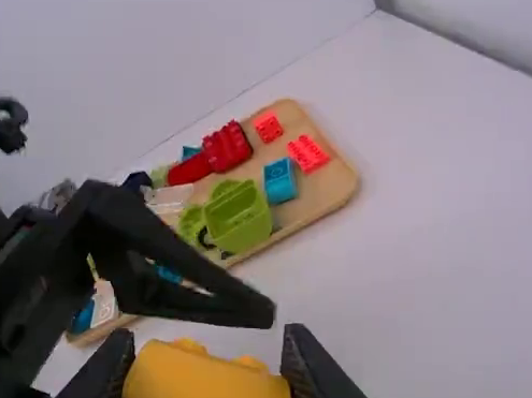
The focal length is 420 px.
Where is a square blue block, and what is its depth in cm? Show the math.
Location: (278, 174)
Edge pixels: (265, 184), (294, 178)
Span in the image = sqrt((294 - 265)^2 + (184 - 178)^2) = 30 px
Real span: about 3.3 cm
Distance from the camera = focal length * real span / span in the image = 420 * 3.3 / 30 = 46.2 cm
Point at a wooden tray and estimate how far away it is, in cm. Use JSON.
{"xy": [329, 188], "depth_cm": 44.5}
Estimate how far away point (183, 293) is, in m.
0.183
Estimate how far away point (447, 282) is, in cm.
30.8
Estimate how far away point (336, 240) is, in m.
0.392
